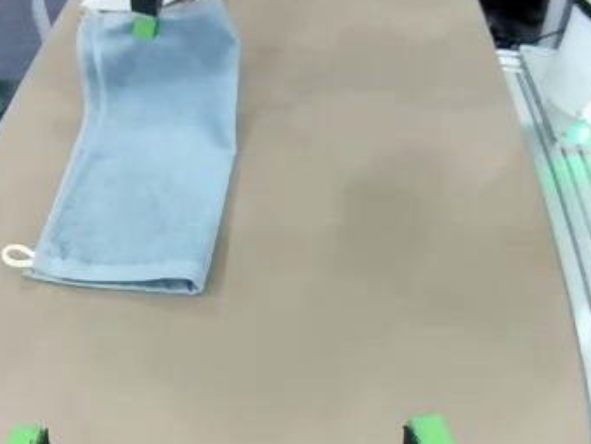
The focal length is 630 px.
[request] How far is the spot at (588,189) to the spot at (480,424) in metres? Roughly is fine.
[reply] They're about 0.49 m apart.
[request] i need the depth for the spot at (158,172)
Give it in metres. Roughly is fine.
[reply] Maybe 0.62 m.
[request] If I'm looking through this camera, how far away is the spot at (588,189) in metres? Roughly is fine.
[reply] Close to 0.81 m.
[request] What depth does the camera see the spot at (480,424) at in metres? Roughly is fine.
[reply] About 0.45 m.
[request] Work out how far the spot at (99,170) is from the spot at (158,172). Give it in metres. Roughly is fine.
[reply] Estimated: 0.06 m.
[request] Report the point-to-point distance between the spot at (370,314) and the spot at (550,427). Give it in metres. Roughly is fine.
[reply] Approximately 0.18 m.
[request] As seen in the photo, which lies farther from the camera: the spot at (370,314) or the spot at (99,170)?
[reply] Farther: the spot at (99,170)
